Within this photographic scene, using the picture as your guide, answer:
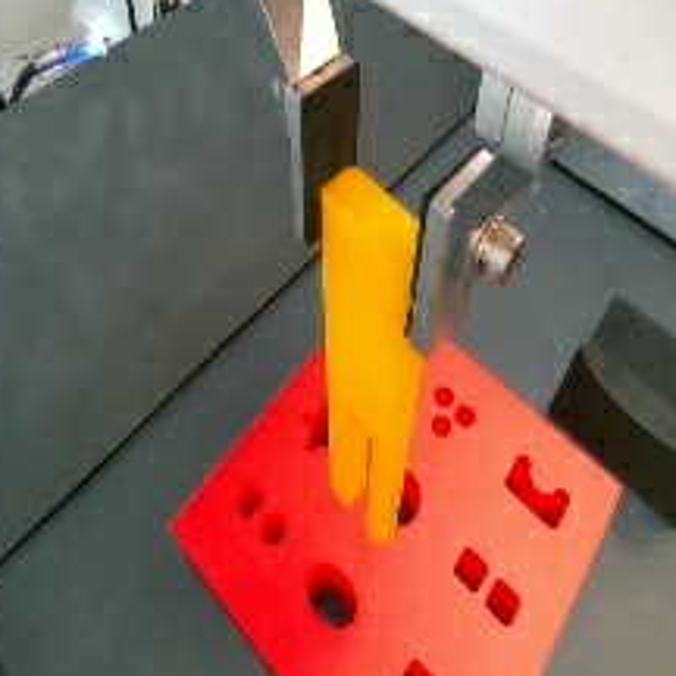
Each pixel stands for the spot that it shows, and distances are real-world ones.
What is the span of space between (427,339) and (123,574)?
0.338 m

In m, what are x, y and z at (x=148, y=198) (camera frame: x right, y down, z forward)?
(-0.157, -0.086, 0.411)

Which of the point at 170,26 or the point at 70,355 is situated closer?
the point at 70,355

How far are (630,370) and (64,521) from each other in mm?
510

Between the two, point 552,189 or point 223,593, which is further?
point 552,189

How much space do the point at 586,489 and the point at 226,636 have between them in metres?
0.275

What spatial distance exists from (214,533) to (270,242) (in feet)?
0.723

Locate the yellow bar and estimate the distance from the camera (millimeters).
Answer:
(370, 339), 166 millimeters

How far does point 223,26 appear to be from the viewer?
0.448 m

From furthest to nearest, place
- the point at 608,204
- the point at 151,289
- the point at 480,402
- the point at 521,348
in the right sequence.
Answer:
the point at 608,204, the point at 521,348, the point at 151,289, the point at 480,402

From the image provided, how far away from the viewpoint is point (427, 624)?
0.308m

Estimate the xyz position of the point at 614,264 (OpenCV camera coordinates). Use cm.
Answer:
(29.7, -5.9, 52.1)

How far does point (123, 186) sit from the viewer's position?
401 millimetres

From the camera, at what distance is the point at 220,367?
1.515 feet

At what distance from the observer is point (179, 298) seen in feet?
1.412

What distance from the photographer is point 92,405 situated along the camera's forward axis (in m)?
0.399

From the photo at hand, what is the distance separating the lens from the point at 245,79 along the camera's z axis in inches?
18.00

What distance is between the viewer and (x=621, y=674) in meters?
0.336
